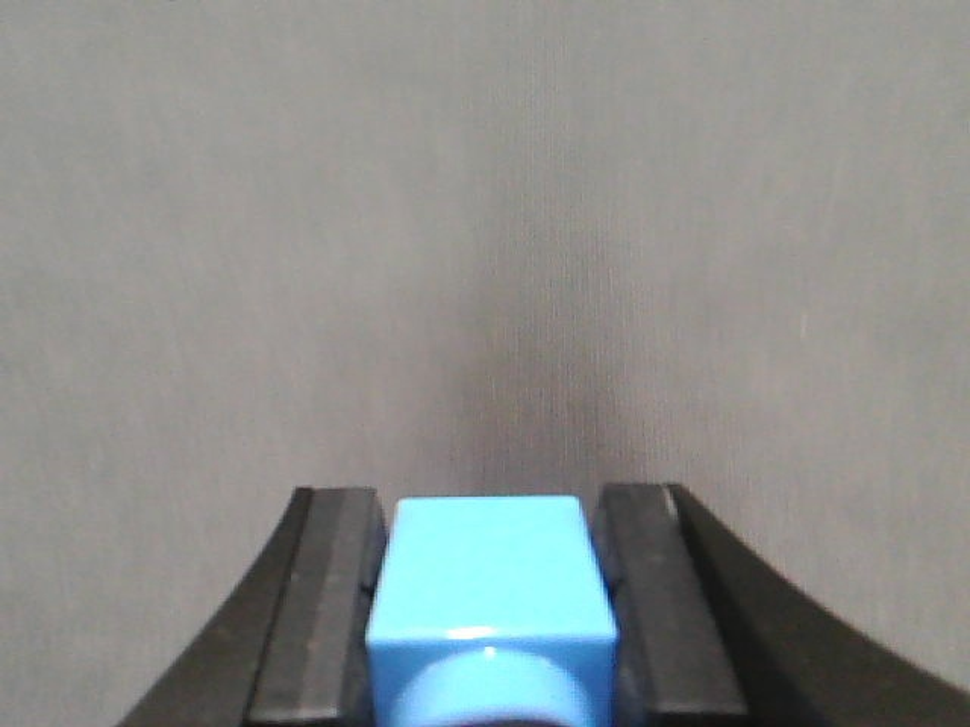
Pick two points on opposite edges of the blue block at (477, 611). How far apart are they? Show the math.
True size ≈ 2.7 cm
Endpoints: (372, 611), (613, 611)
Apparent size = 613 - 372 = 241 px
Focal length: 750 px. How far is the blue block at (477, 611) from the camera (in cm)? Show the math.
Distance from the camera = focal length × true size / apparent size = 750 × 2.7 / 241 = 8.4 cm
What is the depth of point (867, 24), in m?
0.423
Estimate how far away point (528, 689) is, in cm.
8.0
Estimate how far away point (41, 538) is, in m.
0.300
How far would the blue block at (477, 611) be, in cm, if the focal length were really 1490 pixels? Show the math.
Distance from the camera = focal length × true size / apparent size = 1490 × 2.7 / 241 = 16.7 cm
